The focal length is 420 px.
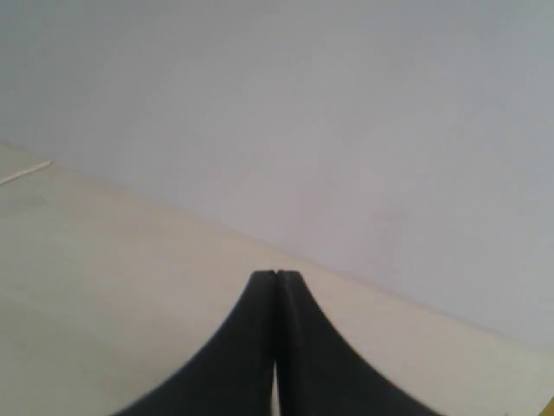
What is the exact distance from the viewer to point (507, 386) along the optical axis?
1.956ft

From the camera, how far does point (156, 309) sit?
0.47 metres

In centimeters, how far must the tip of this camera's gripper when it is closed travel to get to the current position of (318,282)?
56.7

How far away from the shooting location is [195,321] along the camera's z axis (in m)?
0.47

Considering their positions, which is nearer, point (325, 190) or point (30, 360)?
point (30, 360)

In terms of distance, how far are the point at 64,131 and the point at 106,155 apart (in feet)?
0.25

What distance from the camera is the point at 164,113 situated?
668 mm

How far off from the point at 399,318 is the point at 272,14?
489mm

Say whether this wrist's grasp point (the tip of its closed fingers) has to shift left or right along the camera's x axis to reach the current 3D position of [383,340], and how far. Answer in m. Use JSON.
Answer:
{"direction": "right", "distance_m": 0.145}

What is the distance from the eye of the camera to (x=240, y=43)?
24.56 inches

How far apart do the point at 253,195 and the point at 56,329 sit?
1.191 ft

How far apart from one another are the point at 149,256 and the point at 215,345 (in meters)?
0.51

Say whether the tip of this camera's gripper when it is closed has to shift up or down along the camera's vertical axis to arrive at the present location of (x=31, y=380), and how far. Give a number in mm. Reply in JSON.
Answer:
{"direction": "down", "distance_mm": 119}

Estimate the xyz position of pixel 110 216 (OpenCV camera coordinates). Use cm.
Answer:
(-23.7, 3.9, 61.6)

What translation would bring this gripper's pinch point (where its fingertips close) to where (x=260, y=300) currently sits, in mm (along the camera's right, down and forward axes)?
(-5, -7, -23)

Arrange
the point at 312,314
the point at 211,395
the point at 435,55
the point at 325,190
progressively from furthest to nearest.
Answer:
the point at 325,190, the point at 435,55, the point at 312,314, the point at 211,395

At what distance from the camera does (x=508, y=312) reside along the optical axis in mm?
721

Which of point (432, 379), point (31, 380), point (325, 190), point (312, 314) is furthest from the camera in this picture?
point (325, 190)

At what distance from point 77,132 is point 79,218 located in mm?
184

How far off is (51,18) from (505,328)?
34.52 inches

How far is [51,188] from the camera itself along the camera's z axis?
0.63m

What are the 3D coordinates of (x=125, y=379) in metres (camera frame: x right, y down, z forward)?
(-0.130, 0.165, 0.372)

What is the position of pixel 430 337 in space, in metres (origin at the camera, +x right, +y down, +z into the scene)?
(0.232, 0.222, 0.643)

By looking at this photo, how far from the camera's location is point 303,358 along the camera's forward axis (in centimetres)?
7.5

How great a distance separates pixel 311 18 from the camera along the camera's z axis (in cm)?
60.3

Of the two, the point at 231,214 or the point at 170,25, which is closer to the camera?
the point at 170,25

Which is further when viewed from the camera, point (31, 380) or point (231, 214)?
point (231, 214)
